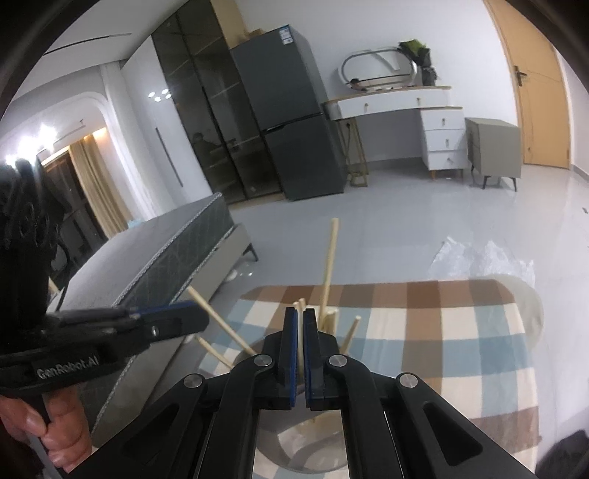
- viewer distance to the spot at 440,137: 121 centimeters
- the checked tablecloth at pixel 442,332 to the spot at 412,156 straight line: 199 centimeters
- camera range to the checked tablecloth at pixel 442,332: 28 centimeters
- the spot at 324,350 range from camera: 9 centimeters
